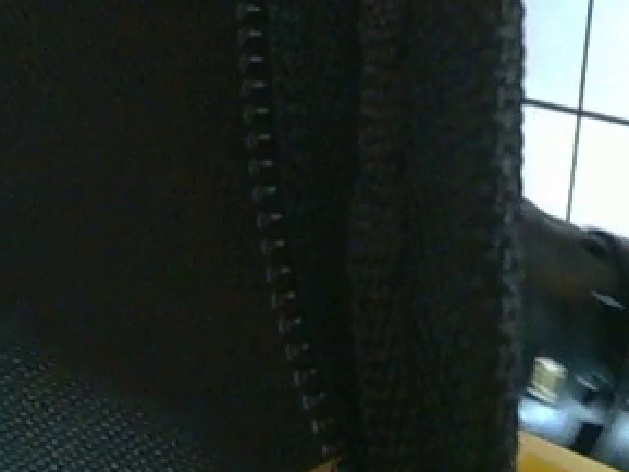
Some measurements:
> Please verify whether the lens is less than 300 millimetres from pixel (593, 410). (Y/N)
Y.
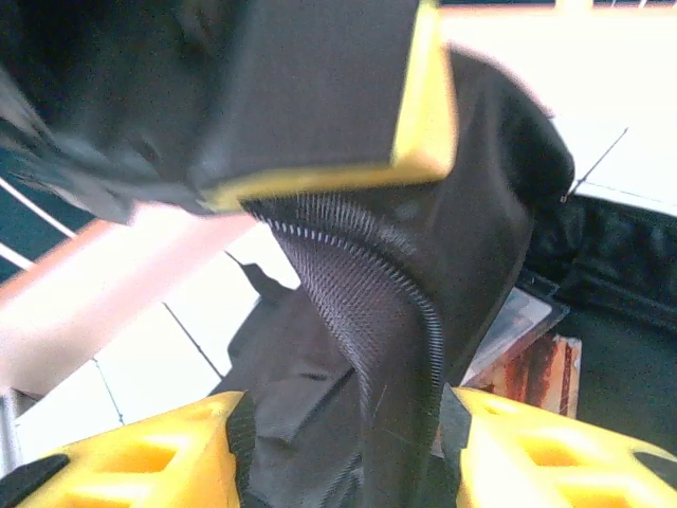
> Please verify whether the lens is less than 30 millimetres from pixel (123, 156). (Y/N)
N.
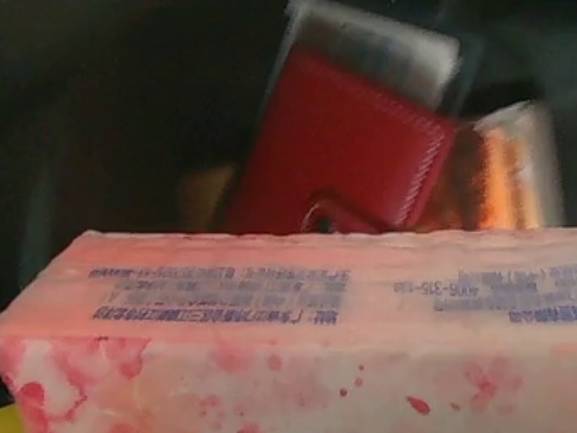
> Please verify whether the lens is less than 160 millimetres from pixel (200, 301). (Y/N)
Y.
